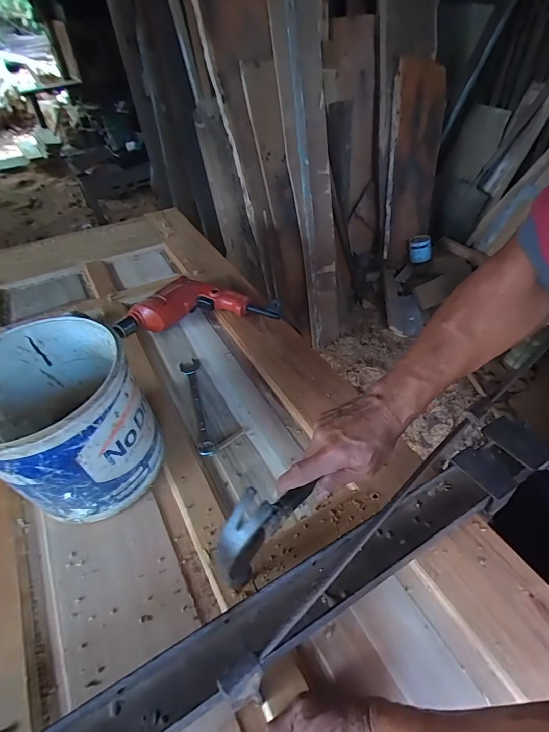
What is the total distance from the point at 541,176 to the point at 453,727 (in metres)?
2.463

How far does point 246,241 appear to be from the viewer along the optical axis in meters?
1.499

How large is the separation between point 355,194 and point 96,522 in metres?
1.914

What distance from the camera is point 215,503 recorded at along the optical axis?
0.453 meters

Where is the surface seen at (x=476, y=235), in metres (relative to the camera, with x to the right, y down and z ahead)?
(1.200, -0.776, 2.111)

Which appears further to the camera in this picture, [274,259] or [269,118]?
[274,259]

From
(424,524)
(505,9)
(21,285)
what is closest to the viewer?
(424,524)

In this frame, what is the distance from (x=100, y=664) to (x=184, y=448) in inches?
9.56

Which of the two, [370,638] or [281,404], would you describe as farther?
[281,404]

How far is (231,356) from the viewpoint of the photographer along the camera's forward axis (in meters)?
0.657

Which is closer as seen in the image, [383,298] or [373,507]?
[373,507]

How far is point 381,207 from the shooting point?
1813 millimetres

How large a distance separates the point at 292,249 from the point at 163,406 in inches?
39.90

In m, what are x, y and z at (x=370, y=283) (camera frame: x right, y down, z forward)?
(0.505, -0.435, 1.867)

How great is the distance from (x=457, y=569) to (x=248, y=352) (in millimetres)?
438

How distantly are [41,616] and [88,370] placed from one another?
0.946 ft

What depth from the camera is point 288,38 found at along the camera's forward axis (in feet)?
3.562

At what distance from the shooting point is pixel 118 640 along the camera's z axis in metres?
0.361

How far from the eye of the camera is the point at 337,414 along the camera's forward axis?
0.392m

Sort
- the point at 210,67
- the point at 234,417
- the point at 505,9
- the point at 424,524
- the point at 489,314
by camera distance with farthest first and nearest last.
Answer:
the point at 505,9 > the point at 210,67 > the point at 234,417 > the point at 424,524 > the point at 489,314

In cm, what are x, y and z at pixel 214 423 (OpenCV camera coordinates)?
(-9.2, 8.9, 54.4)

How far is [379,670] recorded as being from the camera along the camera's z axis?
13.57 inches

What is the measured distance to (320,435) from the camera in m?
0.374
